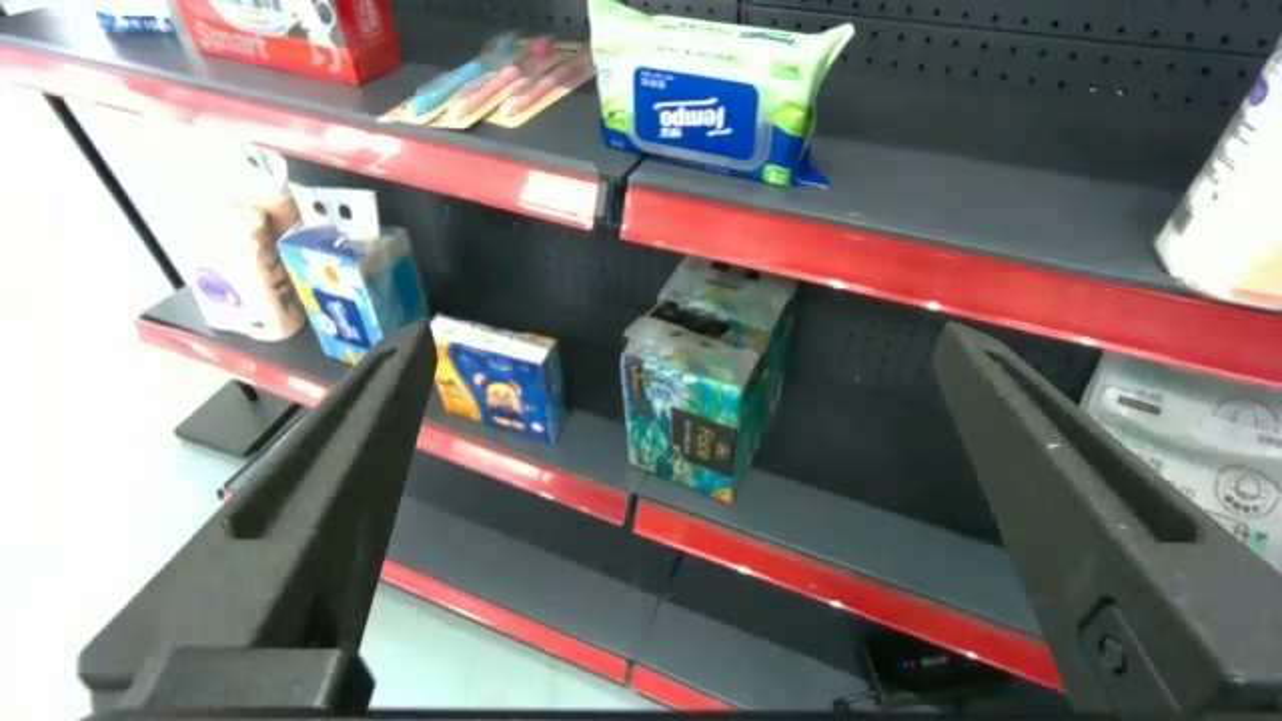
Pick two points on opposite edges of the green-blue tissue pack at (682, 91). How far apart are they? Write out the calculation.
Actual size ≈ 15.8 cm
Edges: (597, 83), (814, 105)
Apparent size = √((814 − 597)² + (105 − 83)²) = 218 px
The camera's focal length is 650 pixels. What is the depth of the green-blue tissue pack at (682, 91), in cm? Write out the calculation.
Depth = focal length × actual size / apparent size = 650 × 15.8 / 218 = 47.1 cm
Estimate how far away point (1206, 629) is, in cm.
6.5
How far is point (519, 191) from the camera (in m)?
0.502
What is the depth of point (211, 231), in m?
0.787
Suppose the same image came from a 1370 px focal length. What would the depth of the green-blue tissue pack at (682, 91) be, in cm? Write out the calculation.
Depth = focal length × actual size / apparent size = 1370 × 15.8 / 218 = 99.3 cm
